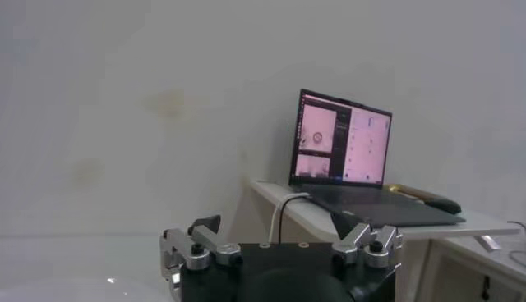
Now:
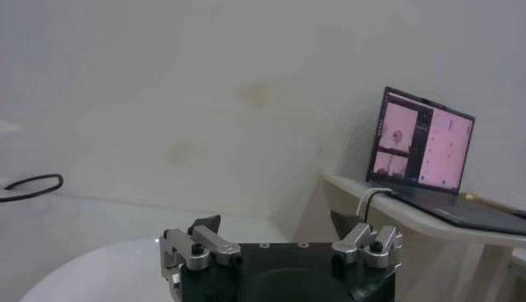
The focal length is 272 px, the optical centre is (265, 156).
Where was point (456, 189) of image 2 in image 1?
[380, 183]
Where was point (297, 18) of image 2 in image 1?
[204, 22]
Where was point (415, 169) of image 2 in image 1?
[338, 168]
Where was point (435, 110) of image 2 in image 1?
[353, 109]
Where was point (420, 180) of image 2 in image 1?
[344, 178]
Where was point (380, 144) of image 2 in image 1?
[301, 147]
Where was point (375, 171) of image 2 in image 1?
[297, 174]
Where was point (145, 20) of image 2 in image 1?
[19, 26]
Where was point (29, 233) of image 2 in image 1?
out of view
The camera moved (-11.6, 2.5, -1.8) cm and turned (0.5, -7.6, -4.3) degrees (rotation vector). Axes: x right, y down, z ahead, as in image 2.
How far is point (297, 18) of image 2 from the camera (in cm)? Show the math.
In image 1: (204, 22)
Lens distortion: small
With the camera's turn undone = (204, 22) rotated by (-0.5, 7.6, 4.3) degrees = (251, 25)
Disparity in x = 251 - 297 = -46 px
Pixels from centre = 251 - 265 = -14 px
Depth = (focal length * move right - pixels from centre * move ahead) / disparity = (272 * (-11.6) - (-14) * (-1.8)) / (-46) = (-3155.2 - 25.2) / (-46) = -3180.4 / (-46) = 69.1 cm
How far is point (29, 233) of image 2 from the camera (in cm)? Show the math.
In image 1: out of view, so can't triangulate
Estimated depth ~ 43.1 cm
